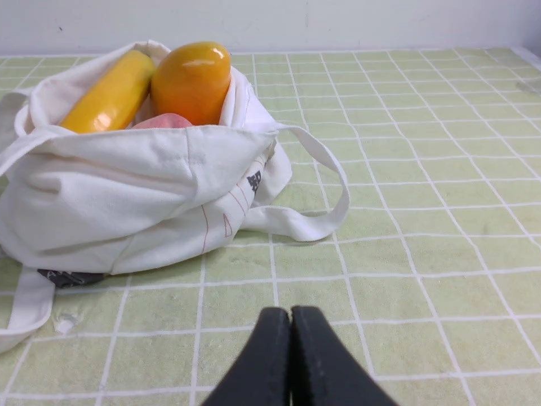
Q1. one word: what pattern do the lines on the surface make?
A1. grid

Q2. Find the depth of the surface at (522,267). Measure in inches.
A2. 14.2

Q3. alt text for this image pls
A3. A white cloth bag holding fruit-like items sits on a pale green surface with white grid lines.

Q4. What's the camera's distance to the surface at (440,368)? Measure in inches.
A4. 11.4

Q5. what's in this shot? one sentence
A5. A white fabric bag with yellow, orange and reddish produce-like items sits at the left of a green gridded surface, with a dark gripper at the bottom edge.

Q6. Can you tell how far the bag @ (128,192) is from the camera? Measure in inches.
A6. 11.7

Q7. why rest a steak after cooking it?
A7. so it keeps more of its juices

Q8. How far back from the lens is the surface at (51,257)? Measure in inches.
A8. 12.3

